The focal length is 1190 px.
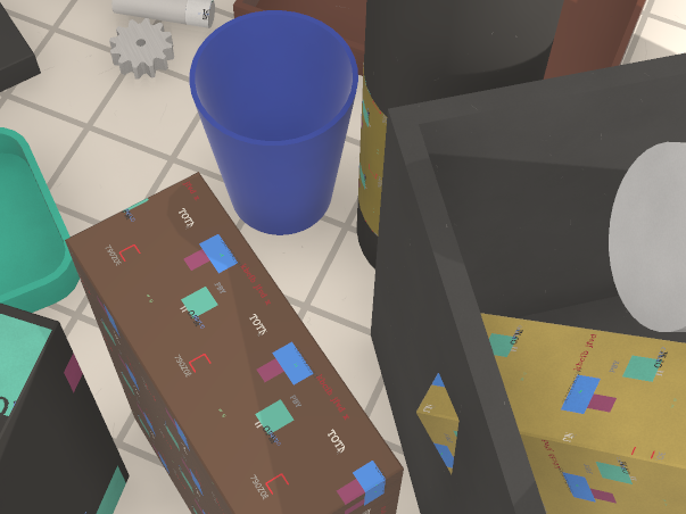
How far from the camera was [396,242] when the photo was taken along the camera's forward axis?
53.8cm

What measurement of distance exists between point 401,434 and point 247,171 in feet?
0.544

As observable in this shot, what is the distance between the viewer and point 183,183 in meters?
0.498

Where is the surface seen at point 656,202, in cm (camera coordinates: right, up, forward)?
(12.7, 2.2, 47.7)

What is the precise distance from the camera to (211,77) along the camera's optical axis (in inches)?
25.93

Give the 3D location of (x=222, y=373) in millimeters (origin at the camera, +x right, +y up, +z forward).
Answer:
(-46, -45, 457)

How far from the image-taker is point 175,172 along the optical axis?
73.8cm

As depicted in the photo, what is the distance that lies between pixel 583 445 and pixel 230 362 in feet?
0.453

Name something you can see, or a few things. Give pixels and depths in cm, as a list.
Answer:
- box [241,406]: 45.0 cm
- gear [141,48]: 77.0 cm
- battery [163,6]: 78.1 cm
- cup [275,100]: 70.7 cm

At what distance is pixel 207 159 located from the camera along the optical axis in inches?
29.26

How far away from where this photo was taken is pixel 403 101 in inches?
21.67

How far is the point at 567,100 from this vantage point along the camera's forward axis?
1.645ft

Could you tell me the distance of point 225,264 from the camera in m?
0.480
